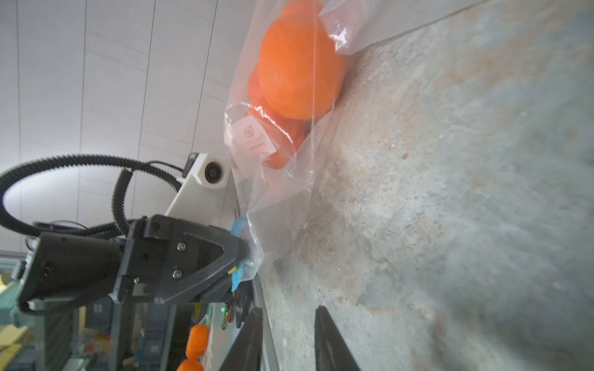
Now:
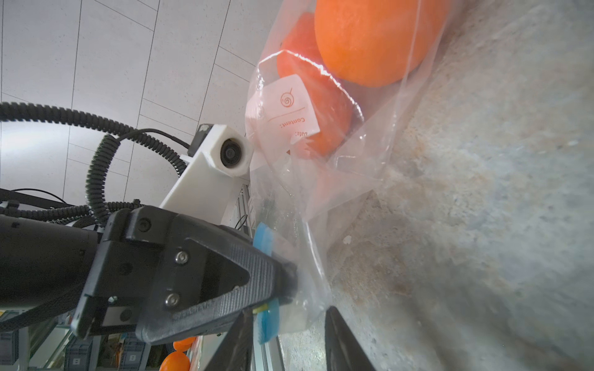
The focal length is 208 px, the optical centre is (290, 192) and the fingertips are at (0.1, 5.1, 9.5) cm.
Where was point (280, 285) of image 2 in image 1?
[241, 252]
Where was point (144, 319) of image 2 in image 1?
[159, 289]
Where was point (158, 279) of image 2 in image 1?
[167, 262]
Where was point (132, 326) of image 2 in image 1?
[151, 296]
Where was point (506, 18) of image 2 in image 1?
[373, 67]
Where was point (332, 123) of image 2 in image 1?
[280, 146]
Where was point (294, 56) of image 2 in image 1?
[246, 105]
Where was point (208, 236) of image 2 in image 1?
[198, 230]
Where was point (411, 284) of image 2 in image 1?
[335, 245]
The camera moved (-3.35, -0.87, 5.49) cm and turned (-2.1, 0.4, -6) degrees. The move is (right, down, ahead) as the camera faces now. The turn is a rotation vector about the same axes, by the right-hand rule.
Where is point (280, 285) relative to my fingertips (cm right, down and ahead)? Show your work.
Match in image 1: (241, 252)
Lens distortion: small
Corrected for the turn = (241, 252) rotated by (2.1, -0.4, 6) degrees = (234, 238)
Parallax in y = 238 - 285 = -47 px
Pixels from centre = 238 - 192 = 46 px
Depth = (focal length × move down - pixels from centre × move ahead) / parallax = (208 × (-0.87) - 46 × 5.49) / (-47) = (-180.96 - 252.54) / (-47) = -433.5 / (-47) = 9.2 cm
Right of the camera ≈ -0.4 cm
Down from the camera ≈ 3.8 cm
From the fingertips = (right, down, depth) - fingertips = (-0.4, 3.8, 9.2) - (0.1, 5.1, 9.5) = (-0.5, -1.3, -0.3) cm
Between the fingers? maybe
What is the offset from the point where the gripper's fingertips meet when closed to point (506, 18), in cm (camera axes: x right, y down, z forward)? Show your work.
Match in image 1: (373, 67)
Lens distortion: small
Corrected for the turn = (373, 67) rotated by (2.1, -0.4, 6) degrees = (386, 66)
Parallax in x = 386 - 506 = -120 px
Pixels from centre = 386 - 290 = 96 px
Depth = (focal length × move right - pixels from centre × move ahead) / parallax = (208 × (-3.35) - 96 × 5.49) / (-120) = (-696.8 - 527.04) / (-120) = -1223.84 / (-120) = 10.2 cm
Right of the camera ≈ 10.6 cm
Down from the camera ≈ -8.0 cm
From the fingertips = (right, down, depth) - fingertips = (10.6, -8.0, 10.2) - (0.1, 5.1, 9.5) = (10.5, -13.1, 0.7) cm
Between the fingers? no
